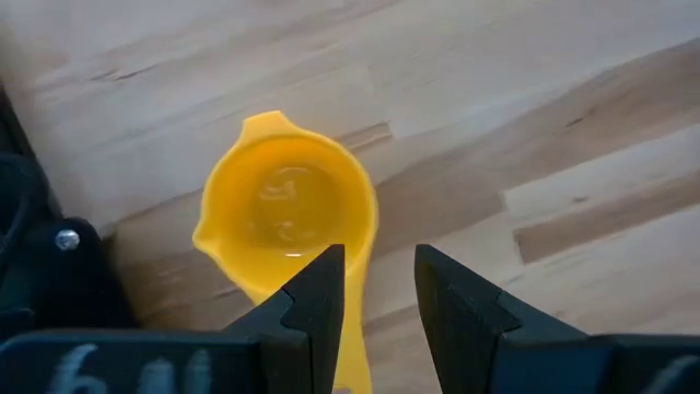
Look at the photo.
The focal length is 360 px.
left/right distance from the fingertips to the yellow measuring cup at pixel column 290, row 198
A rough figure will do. left: 0.04 metres
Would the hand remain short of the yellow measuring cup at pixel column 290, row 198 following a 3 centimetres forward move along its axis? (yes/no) yes
